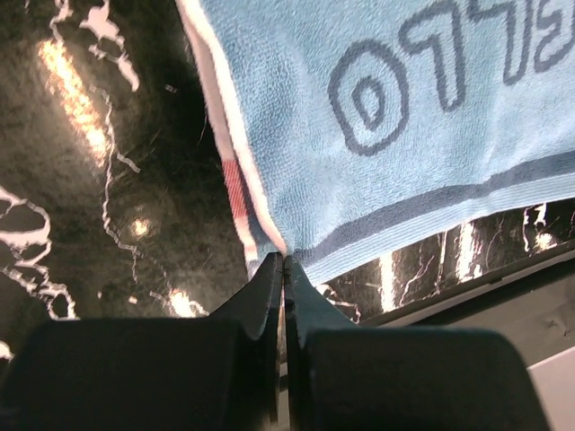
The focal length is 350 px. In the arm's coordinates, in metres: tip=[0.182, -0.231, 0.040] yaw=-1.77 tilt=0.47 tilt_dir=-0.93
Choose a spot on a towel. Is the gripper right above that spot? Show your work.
Towel: pixel (378, 125)
Spot straight below the gripper: (276, 248)
Offset right in the image: about 0.050 m
Offset up in the image: about 0.051 m
Image right, in the arm's axes = (cos(yaw), sin(yaw)) = (cos(-1.77), sin(-1.77)) = (-0.198, -0.980)
Image up, in the arm's axes = (-sin(yaw), cos(yaw)) = (0.980, -0.198)
Move = offset right * image right + offset up * image up = 0.050 * (-0.198, -0.980) + 0.051 * (0.980, -0.198) = (0.040, -0.059) m
Target = tip + move = (0.182, -0.231) + (0.040, -0.059) = (0.222, -0.290) m
Distance to move = sqrt(0.040^2 + (-0.059)^2) = 0.071 m
Lined up (within 0.02 m)? 0.071 >= 0.02, so no
